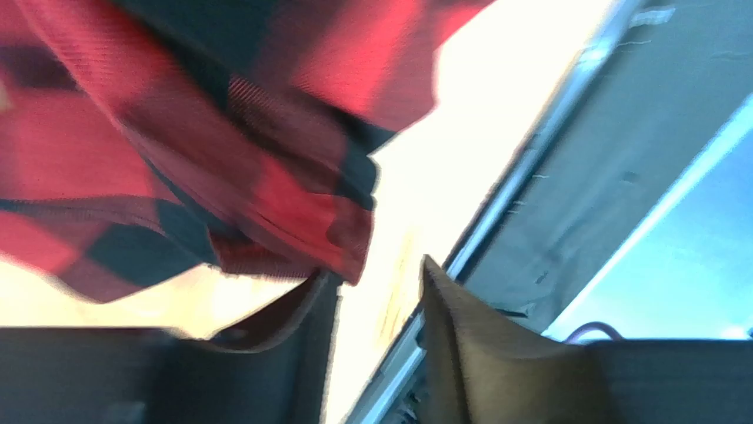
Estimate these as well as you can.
Robot self-check: advance 40 mm in gripper direction; still short of the red cloth at [176, 132]? Return JSON.
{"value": false}
Figure out whether the red cloth at [176, 132] lies left or right of the hand. Return JSON.
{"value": "left"}
